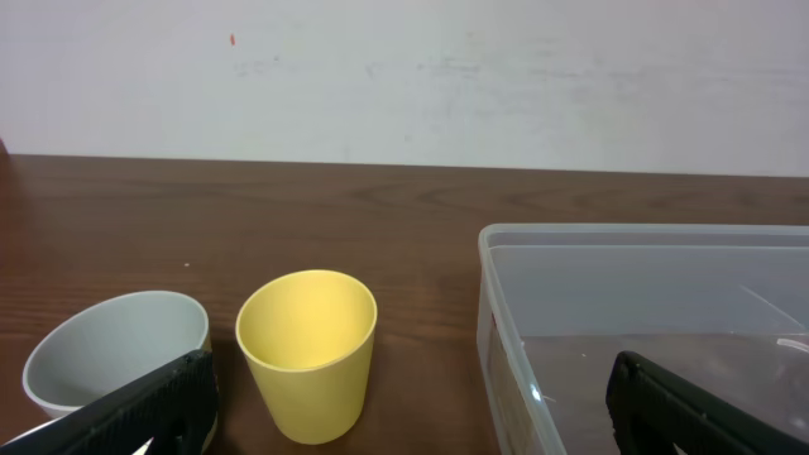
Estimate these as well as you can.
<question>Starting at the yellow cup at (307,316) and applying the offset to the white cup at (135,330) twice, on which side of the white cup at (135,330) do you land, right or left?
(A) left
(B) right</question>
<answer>(A) left</answer>
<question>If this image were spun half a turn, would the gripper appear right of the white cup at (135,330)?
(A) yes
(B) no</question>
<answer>(B) no</answer>
